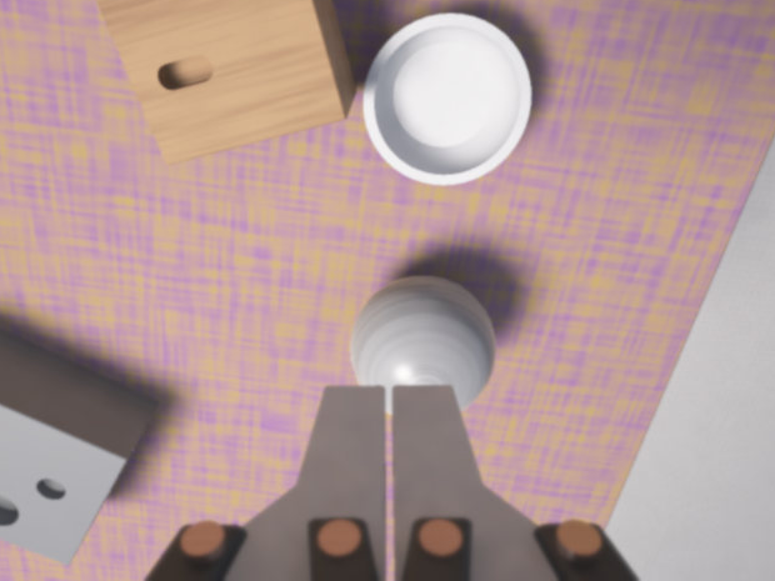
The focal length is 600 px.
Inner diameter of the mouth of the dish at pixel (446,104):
5.8 cm
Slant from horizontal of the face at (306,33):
0 deg
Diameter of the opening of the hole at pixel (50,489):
1.5 cm
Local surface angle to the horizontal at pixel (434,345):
36 deg
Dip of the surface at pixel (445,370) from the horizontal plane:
23 deg
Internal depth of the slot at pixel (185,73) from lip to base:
0.8 cm
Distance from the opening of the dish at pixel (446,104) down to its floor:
1.7 cm
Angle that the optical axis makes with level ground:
62 deg
